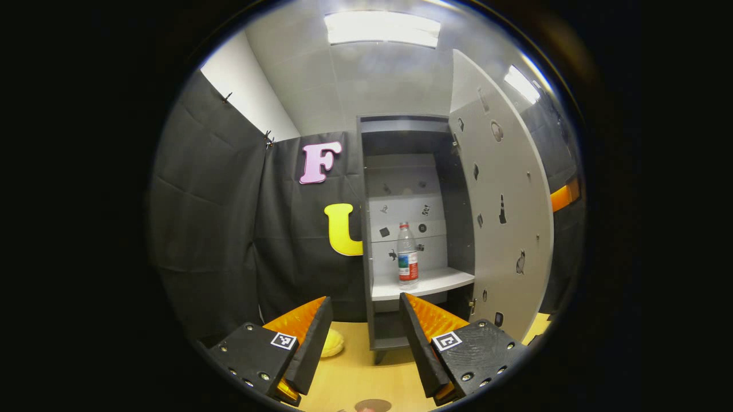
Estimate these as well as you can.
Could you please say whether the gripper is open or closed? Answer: It is open
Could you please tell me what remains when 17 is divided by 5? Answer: A remainder of 2
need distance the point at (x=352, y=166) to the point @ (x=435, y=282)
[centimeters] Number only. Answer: 83.0
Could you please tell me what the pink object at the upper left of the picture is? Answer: It is a pink letter F.
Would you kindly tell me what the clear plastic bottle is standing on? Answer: The white cabinet shelf
